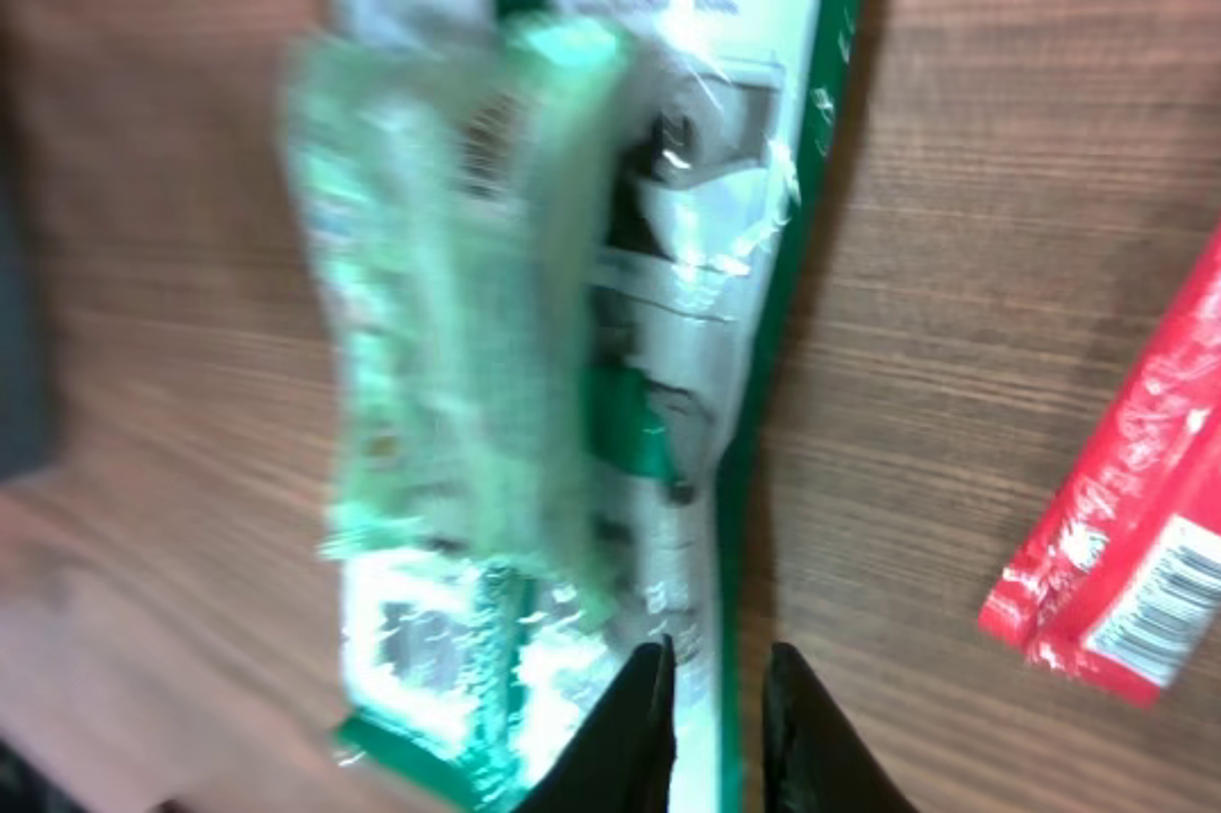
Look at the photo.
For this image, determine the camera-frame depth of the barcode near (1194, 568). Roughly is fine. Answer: 12 cm
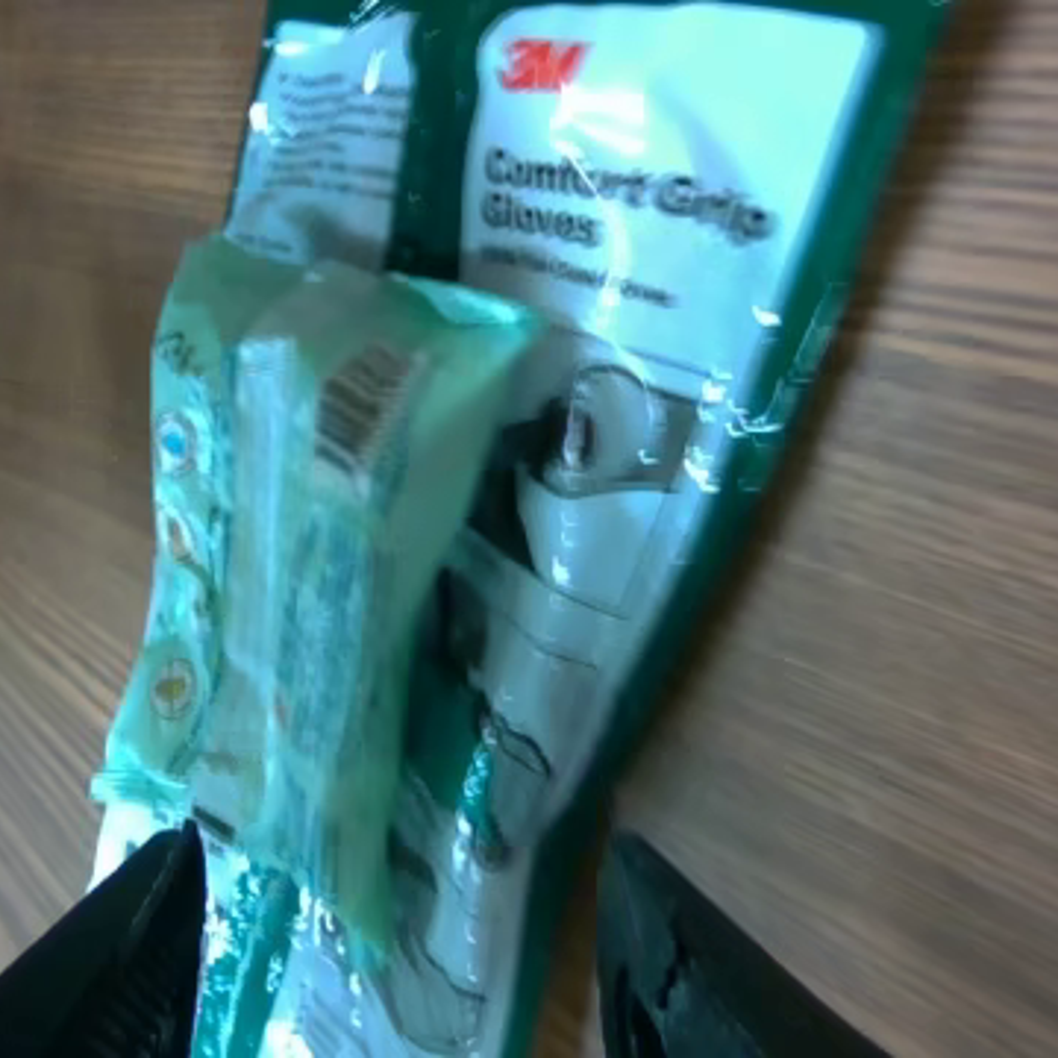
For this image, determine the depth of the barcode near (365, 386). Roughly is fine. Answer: 15 cm
